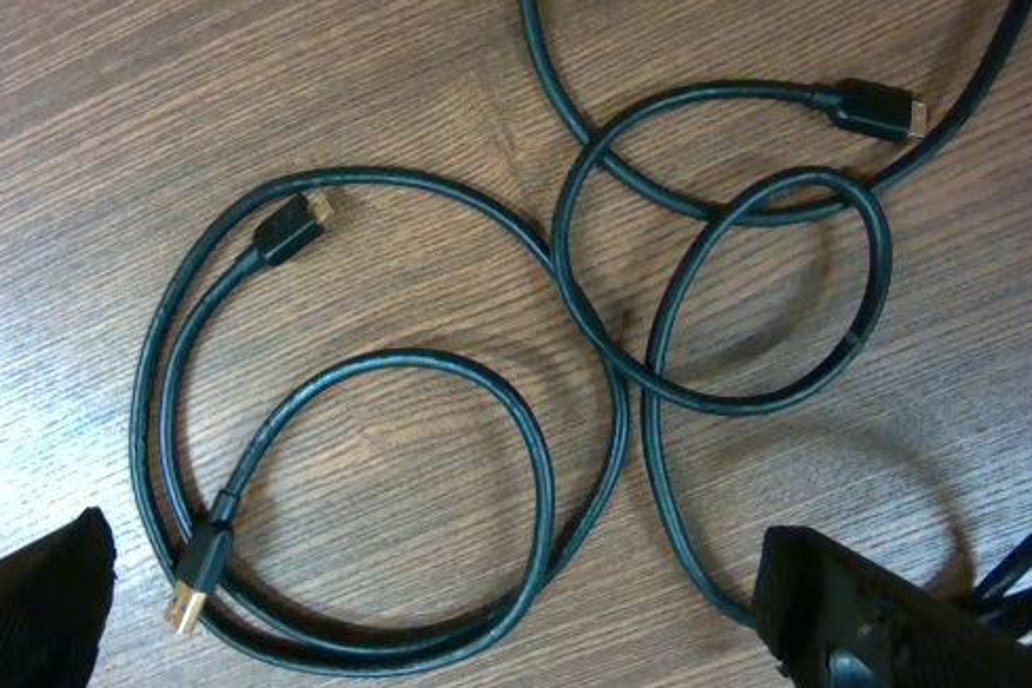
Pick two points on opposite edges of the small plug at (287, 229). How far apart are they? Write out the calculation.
Actual size ≈ 2.6 cm
Edge pixels: (260, 252), (326, 199)
Size in pixels = √((326 − 260)² + (252 − 199)²) = 85 px
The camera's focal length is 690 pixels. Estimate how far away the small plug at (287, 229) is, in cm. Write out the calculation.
Distance from the camera = focal length × actual size ÷ size in pixels = 690 × 2.6 ÷ 85 = 21.1 cm
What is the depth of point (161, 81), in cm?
22.2
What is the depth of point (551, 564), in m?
0.209
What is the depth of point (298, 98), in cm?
22.0
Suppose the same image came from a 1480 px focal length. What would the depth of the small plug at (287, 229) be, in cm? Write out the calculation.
Distance from the camera = focal length × actual size ÷ size in pixels = 1480 × 2.6 ÷ 85 = 45.3 cm
